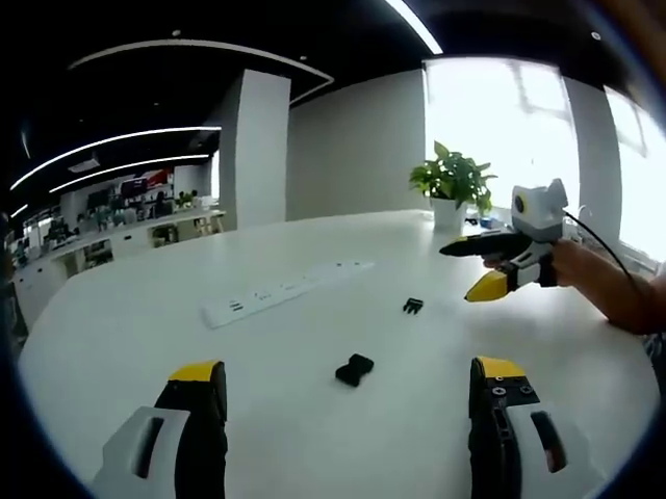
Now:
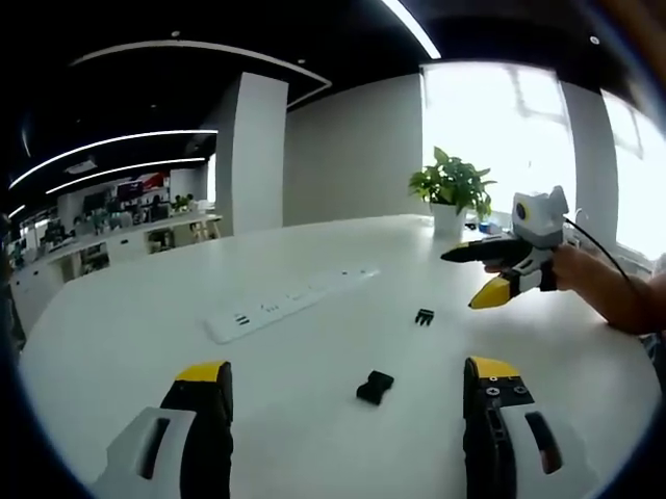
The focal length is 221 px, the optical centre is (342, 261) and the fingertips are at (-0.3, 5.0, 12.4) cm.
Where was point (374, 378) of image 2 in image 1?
[355, 361]
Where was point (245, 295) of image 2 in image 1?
[242, 286]
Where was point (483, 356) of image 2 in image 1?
[487, 355]
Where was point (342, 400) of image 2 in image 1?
[325, 383]
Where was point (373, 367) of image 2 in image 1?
[356, 351]
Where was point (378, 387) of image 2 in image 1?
[358, 370]
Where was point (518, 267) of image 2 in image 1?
[516, 260]
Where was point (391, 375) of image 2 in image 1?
[372, 359]
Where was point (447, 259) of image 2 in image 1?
[447, 253]
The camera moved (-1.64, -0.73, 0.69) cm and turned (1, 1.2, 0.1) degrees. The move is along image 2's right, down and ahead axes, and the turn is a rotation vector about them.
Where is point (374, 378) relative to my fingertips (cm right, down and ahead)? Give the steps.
Match in image 1: (355, 361)
Lens distortion: too large to triangulate
Depth by eye ≈ 15.4 cm
Right of the camera ≈ 2.5 cm
Down from the camera ≈ 9.1 cm
From the fingertips = (right, down, depth) − fingertips = (2.5, 9.1, 15.4) − (-0.3, 5.0, 12.4) = (2.8, 4.1, 3.0) cm
Is that point where the fingertips would close? no
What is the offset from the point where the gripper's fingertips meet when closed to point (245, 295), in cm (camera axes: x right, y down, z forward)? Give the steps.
Match in image 1: (242, 286)
Lens distortion: small
Without the rotation = (242, 286) rotated by (-1, -1.2, -0.1) degrees = (236, 290)
Disparity in x = 236 − 245 = -9 px, too small to triangulate
Depth by eye ≈ 29.8 cm
Right of the camera ≈ -14.3 cm
Down from the camera ≈ 5.0 cm
From the fingertips = (right, down, depth) − fingertips = (-14.3, 5.0, 29.8) − (-0.3, 5.0, 12.4) = (-14.0, 0.0, 17.4) cm
Is that point where the fingertips would close? no
